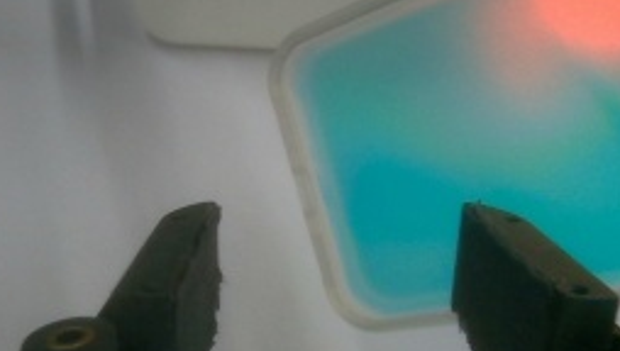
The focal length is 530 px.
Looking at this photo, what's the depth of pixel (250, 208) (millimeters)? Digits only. 215
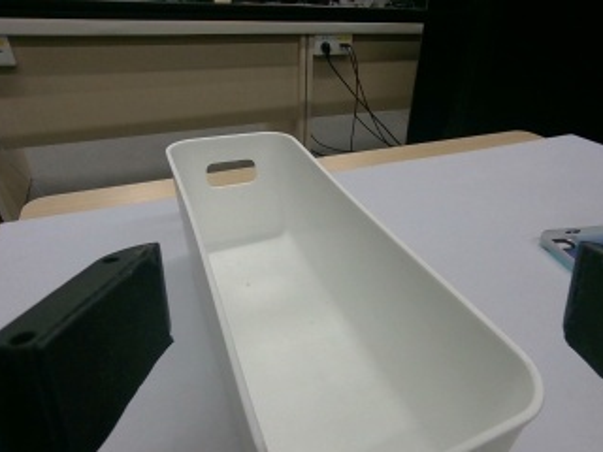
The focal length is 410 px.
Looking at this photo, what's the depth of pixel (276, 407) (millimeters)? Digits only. 227
